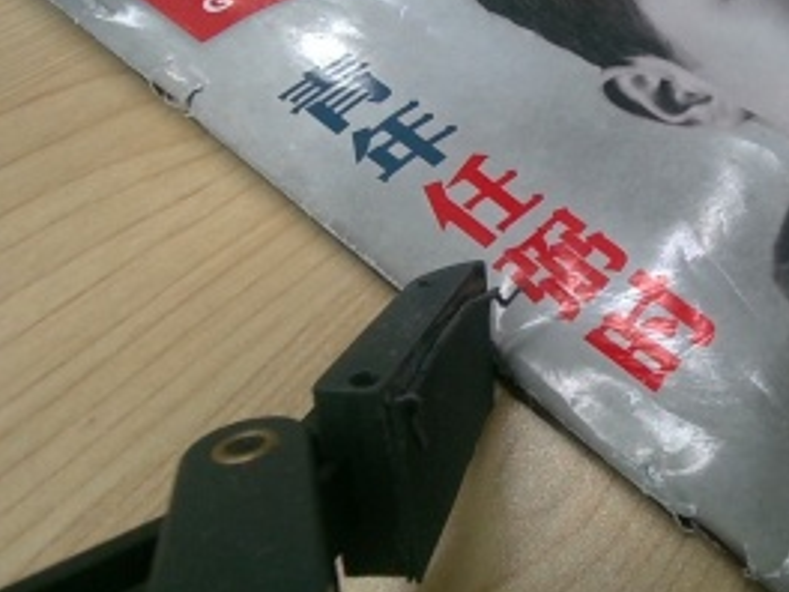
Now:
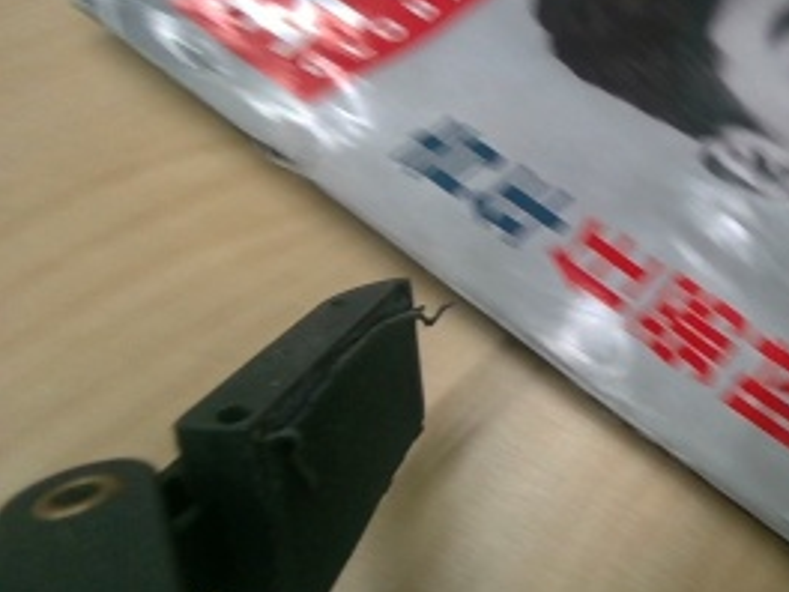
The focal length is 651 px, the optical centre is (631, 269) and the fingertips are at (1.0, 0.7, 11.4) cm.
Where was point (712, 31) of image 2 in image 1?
out of view
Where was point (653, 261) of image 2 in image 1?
[533, 195]
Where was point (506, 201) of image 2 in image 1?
[387, 136]
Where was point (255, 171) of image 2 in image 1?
[140, 109]
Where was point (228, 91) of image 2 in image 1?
[123, 29]
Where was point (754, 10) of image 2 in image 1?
out of view
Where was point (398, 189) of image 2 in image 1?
[279, 126]
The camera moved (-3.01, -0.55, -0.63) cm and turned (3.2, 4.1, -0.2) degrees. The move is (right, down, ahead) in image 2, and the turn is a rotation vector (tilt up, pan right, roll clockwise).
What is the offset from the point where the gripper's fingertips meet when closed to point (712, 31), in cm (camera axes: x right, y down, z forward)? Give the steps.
In image 1: out of view, so can't triangulate
Depth by eye ≈ 16.1 cm
Right of the camera = (x − centre x) × depth ÷ focal length = (712 − 631) × 16.1 ÷ 651 = 2.0 cm
Down from the camera = (y − centre y) × depth ÷ focal length = (31 − 269) × 16.1 ÷ 651 = -5.9 cm
Offset = (right, down, depth) − fingertips = (2.0, -5.9, 16.1) − (1.0, 0.7, 11.4) = (1.0, -6.6, 4.7) cm
Would closing now pinch that exact spot? no
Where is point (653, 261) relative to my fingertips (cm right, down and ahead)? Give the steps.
In image 1: (533, 195)
Lens distortion: small
Without the rotation = (533, 195) rotated by (-3.2, -4.1, 0.2) degrees = (486, 230)
Parallax in x = 486 − 653 = -167 px
Pixels from centre = 486 − 631 = -145 px
Depth = (focal length × move right − pixels from centre × move ahead) ÷ parallax = (651 × (-3.01) − (-145) × (-0.63)) ÷ (-167) = (-1959.51 − 91.35) ÷ (-167) = -2050.86 ÷ (-167) = 12.3 cm
Right of the camera = (x − centre x) × depth ÷ focal length = (653 − 631) × 12.3 ÷ 651 = 0.4 cm
Down from the camera = (y − centre y) × depth ÷ focal length = (261 − 269) × 12.3 ÷ 651 = -0.2 cm
Offset = (right, down, depth) − fingertips = (0.4, -0.2, 12.3) − (1.0, 0.7, 11.4) = (-0.6, -0.9, 0.9) cm
Would closing now pinch that exact spot? maybe
